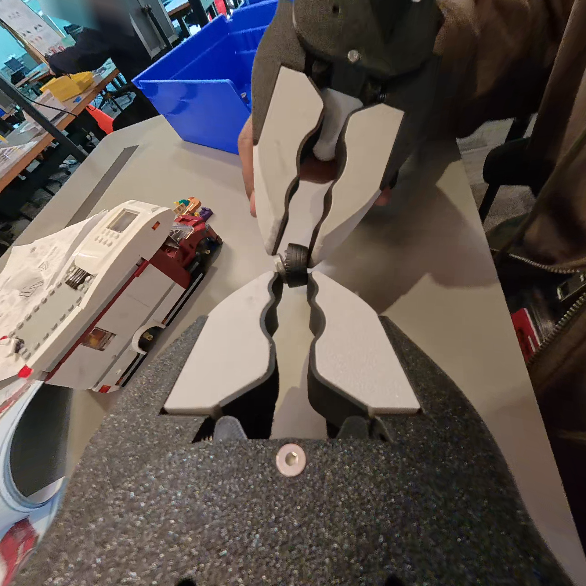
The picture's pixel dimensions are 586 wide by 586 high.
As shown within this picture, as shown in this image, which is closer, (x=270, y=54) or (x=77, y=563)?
(x=77, y=563)

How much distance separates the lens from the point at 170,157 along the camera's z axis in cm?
45.8

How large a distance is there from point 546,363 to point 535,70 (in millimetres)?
229

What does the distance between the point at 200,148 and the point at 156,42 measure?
160.5 centimetres

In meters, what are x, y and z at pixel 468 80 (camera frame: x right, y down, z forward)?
(0.140, -0.171, 0.197)

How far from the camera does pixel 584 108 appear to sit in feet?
0.456

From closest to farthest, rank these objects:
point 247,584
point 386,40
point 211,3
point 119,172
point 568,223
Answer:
1. point 247,584
2. point 386,40
3. point 568,223
4. point 119,172
5. point 211,3

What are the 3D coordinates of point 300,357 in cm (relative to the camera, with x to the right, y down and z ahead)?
(0.6, 5.0, 19.1)

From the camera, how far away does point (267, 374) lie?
0.235 feet

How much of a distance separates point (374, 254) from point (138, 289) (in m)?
0.208

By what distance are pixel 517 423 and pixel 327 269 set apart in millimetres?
158

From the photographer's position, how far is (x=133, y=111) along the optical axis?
1.819m

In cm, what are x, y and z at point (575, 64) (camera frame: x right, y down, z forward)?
(18.6, -15.1, 16.2)

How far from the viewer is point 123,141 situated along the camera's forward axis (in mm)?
591

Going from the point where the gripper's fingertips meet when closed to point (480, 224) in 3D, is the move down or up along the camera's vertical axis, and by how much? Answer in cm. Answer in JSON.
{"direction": "up", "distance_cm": 4.6}

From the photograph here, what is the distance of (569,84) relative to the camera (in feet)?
0.558

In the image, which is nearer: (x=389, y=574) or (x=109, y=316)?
(x=389, y=574)

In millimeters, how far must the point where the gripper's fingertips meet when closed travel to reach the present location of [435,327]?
108

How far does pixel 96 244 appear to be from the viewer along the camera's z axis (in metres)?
0.211

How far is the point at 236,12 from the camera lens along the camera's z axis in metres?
0.417

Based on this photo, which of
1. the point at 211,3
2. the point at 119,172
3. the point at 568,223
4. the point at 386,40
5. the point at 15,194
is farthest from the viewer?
the point at 211,3

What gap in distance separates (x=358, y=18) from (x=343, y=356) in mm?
161

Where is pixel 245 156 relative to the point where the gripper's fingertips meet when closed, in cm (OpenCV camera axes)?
(-3.2, -8.4, 2.5)

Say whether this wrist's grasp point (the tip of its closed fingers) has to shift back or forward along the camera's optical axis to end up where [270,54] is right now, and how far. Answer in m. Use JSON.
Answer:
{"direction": "back", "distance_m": 0.020}

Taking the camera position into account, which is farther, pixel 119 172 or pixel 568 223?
pixel 119 172

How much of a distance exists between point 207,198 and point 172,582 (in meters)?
0.370

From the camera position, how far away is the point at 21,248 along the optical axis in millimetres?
433
